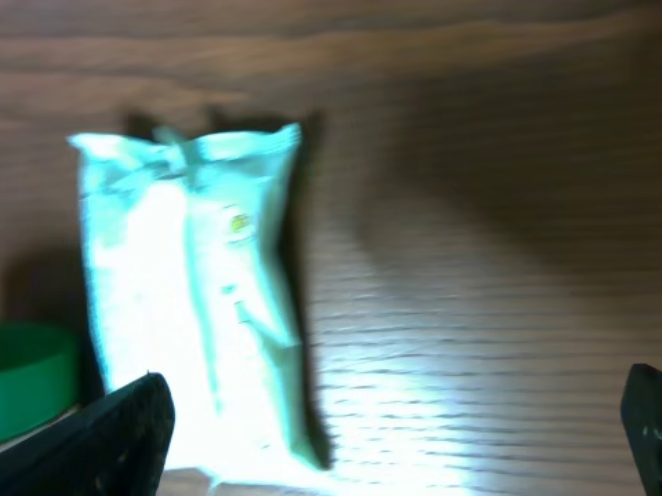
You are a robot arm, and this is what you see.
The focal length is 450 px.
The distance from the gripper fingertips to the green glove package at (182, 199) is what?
9.4 centimetres
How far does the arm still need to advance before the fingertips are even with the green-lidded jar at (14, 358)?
5.1 centimetres
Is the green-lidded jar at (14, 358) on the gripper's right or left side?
Left
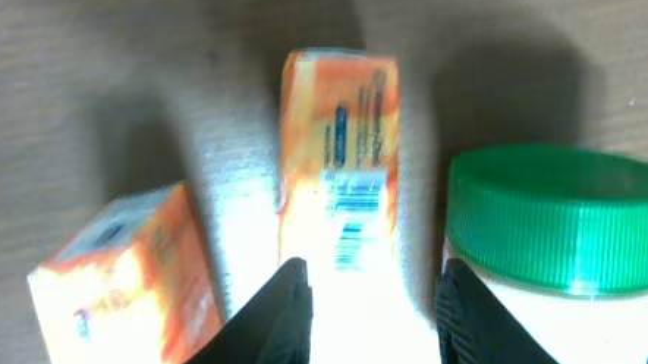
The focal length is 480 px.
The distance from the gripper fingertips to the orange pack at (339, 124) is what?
3.6 centimetres
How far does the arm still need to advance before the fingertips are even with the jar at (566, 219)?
2.2 centimetres
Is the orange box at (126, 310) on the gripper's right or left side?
Left
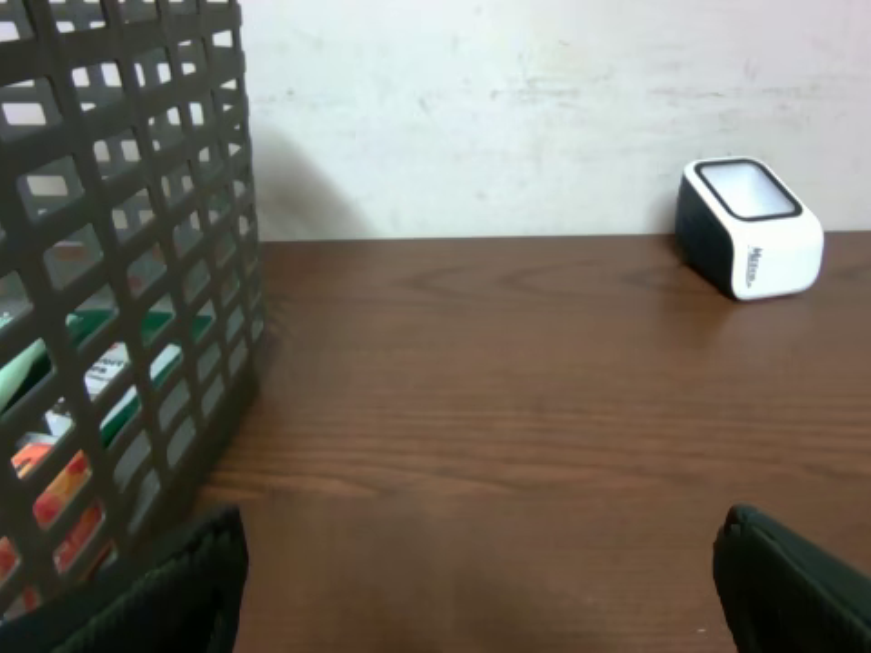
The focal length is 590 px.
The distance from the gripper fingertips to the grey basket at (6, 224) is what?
15.8 centimetres
